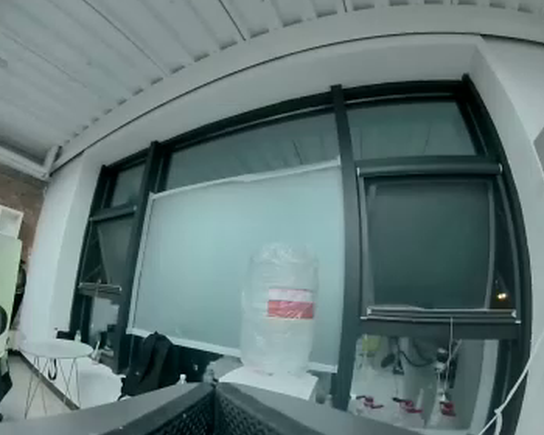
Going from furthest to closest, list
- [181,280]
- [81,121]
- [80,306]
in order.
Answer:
[81,121] → [80,306] → [181,280]

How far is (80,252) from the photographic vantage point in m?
1.942

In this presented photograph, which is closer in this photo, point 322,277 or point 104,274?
point 322,277

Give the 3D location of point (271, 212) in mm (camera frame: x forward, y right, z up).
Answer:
(1548, -4, 36)

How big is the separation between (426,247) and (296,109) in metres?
1.281

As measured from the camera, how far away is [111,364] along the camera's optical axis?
4.486 feet

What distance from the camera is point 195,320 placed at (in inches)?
55.73

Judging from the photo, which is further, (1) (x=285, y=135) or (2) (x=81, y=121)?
(2) (x=81, y=121)

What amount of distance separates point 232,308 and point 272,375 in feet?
2.518

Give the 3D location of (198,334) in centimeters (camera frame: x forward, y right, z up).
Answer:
(137.1, -47.3, -77.5)

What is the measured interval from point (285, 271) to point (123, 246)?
5.950ft

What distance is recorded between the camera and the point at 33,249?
2050 millimetres

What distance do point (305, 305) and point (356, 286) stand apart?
52.6cm

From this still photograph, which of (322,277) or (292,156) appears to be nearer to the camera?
(322,277)

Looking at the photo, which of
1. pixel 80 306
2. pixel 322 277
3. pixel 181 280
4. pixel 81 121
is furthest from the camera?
pixel 81 121

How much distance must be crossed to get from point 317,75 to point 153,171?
156.9 cm

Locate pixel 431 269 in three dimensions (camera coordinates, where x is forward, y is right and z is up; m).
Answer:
(1.175, 0.859, -0.237)

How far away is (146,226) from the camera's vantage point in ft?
6.102

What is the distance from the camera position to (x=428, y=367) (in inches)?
45.41

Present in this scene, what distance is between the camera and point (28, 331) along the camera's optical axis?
1.546 m

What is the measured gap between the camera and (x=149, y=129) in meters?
1.994

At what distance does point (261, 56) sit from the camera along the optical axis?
1.572 metres

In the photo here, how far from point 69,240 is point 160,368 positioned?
1764mm
